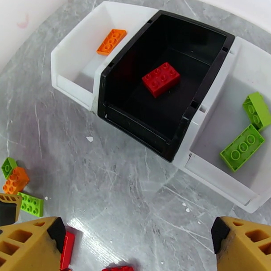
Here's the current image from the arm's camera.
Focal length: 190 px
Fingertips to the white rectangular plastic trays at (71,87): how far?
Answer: From the fingertips, the distance to the white rectangular plastic trays at (71,87) comes to 24.4 cm.
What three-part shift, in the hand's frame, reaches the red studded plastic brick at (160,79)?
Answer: Seen from the gripper's frame, the fingertips reach the red studded plastic brick at (160,79) by moving 3.2 cm to the right, 3.8 cm up and 20.7 cm forward.
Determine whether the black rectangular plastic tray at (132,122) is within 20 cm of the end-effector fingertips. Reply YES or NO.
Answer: YES
